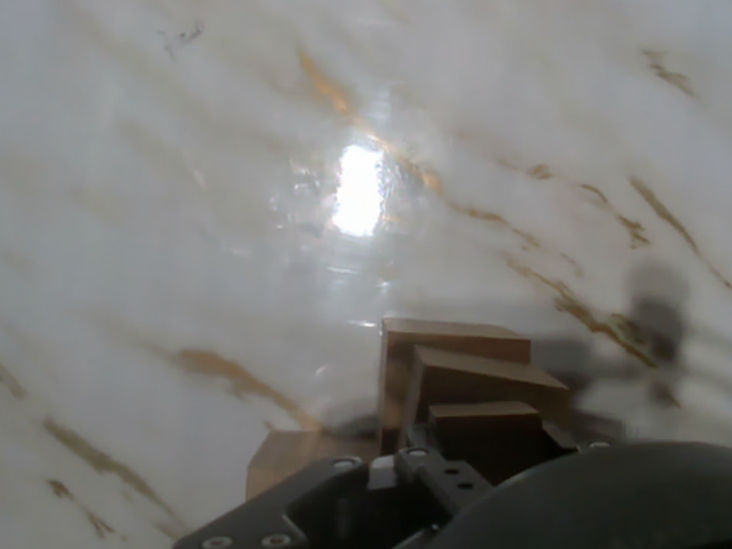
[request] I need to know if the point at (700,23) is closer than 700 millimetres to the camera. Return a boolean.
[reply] True
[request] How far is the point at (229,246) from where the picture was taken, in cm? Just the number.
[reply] 33.8
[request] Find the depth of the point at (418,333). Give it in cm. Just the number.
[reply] 28.0
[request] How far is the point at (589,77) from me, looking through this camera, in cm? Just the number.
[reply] 33.5
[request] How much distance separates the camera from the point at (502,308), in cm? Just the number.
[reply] 33.7
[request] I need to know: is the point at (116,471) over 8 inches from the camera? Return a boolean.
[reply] True
